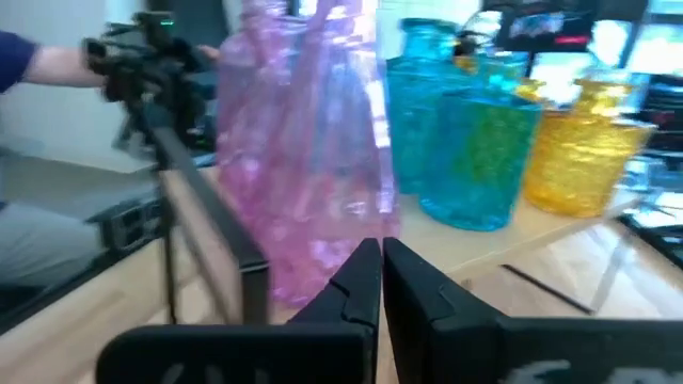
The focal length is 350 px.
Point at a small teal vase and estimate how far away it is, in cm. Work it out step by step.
Pixel: (482, 140)
Edges: (435, 132), (526, 157)
Apparent size = √((526 − 435)² + (157 − 132)²) = 94 px
Real size ≈ 5.7 cm
Distance = focal length × real size ÷ apparent size = 350 × 5.7 ÷ 94 = 21.2 cm
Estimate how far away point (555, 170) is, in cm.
26.5
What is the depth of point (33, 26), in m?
2.30
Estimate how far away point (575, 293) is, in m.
0.43
